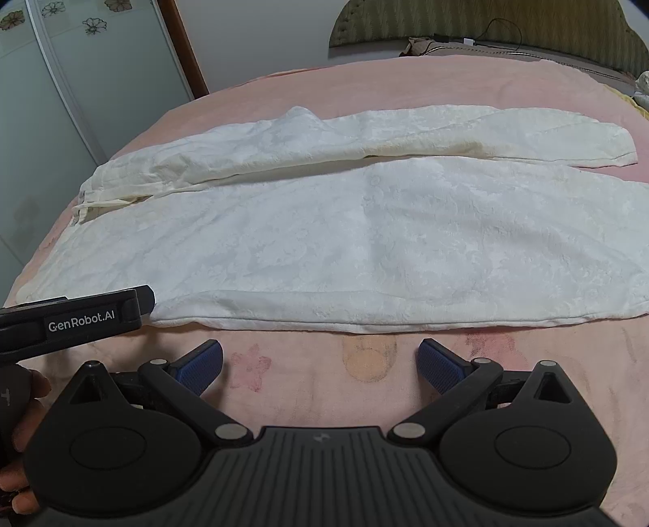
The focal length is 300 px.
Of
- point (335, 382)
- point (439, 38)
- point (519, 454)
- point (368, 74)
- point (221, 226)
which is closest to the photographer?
point (519, 454)

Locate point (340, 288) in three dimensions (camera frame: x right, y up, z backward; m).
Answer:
(0.009, -0.008, -0.198)

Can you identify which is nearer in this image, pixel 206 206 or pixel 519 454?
pixel 519 454

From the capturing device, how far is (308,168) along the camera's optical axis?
0.284m

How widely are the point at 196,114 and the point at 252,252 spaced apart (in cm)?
59.1

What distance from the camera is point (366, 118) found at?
350 millimetres

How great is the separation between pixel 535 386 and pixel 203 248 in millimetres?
258

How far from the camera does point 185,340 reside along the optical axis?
19.6cm

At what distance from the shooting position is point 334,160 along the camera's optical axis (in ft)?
0.914

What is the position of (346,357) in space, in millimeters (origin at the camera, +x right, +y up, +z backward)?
(11, -45, -166)

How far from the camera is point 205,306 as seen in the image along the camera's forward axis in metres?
0.201

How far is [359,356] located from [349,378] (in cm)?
1.4

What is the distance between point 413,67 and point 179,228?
62.9 centimetres

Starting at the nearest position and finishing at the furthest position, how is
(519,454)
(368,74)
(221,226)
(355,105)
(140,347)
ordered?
(519,454) → (140,347) → (221,226) → (355,105) → (368,74)

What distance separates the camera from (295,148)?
302 millimetres

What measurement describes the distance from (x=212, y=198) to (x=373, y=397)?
0.250m

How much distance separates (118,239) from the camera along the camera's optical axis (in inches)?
11.61

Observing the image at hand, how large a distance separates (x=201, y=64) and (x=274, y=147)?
1.441 metres

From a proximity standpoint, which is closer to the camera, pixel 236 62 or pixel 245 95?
pixel 245 95

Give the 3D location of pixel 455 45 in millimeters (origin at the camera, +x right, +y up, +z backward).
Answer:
(570, 1021, -960)

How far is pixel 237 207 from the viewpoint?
276 millimetres

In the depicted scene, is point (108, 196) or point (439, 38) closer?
point (108, 196)

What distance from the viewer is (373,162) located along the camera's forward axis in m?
0.270
